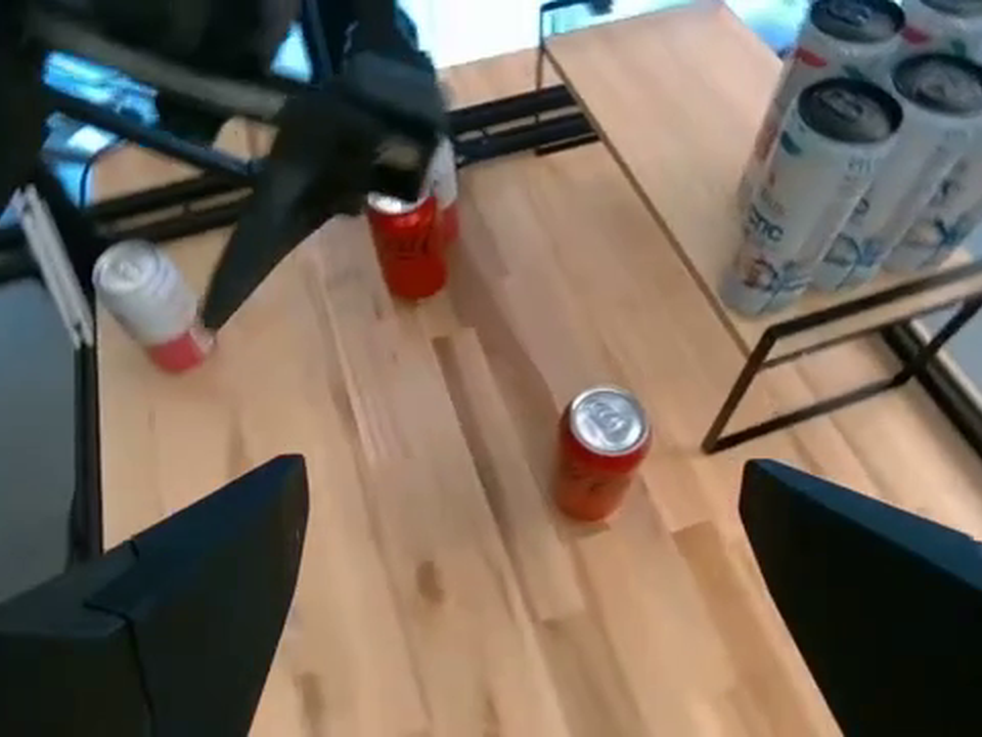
planar fingertip move to the tall silver printed beverage can at column 845, row 115	right 182 mm, up 58 mm
fingertips → the red can at column 604, row 418	355 mm
the tall silver printed beverage can at column 845, row 115 depth along approach from fingertips	275 mm
